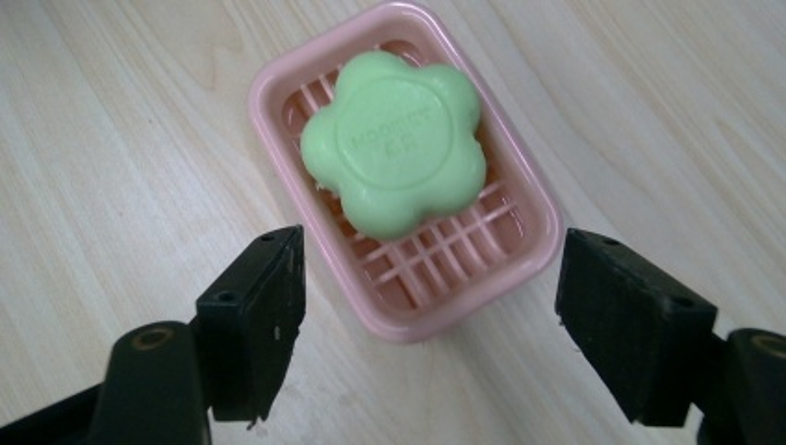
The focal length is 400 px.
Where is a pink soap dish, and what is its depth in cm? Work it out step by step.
Position in the image: (421, 279)
Opposite edges: (328, 34), (482, 302)
Size in pixels = √((482 − 328)² + (302 − 34)²) = 309 px
True size ≈ 11.8 cm
Depth = focal length × true size / size in pixels = 400 × 11.8 / 309 = 15.3 cm
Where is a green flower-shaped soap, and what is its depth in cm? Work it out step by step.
Position in the image: (392, 152)
Opposite edges: (344, 70), (457, 210)
Size in pixels = √((457 − 344)² + (210 − 70)²) = 180 px
True size ≈ 6.1 cm
Depth = focal length × true size / size in pixels = 400 × 6.1 / 180 = 13.6 cm
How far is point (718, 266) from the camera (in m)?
0.17
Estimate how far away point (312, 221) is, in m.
0.15
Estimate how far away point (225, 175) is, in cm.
18.5
